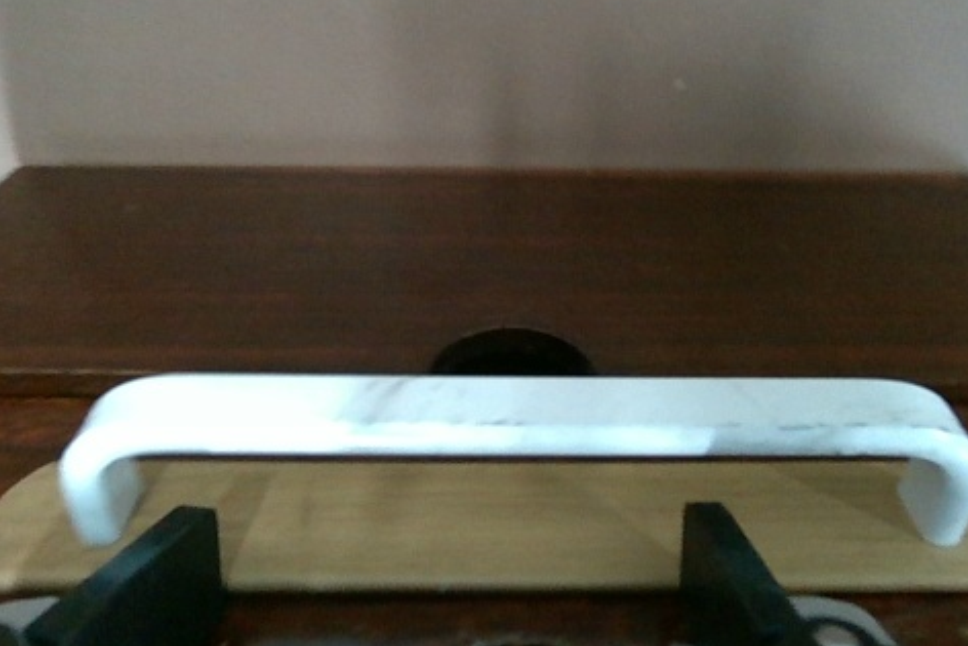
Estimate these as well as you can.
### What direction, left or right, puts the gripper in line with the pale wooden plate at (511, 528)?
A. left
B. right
B

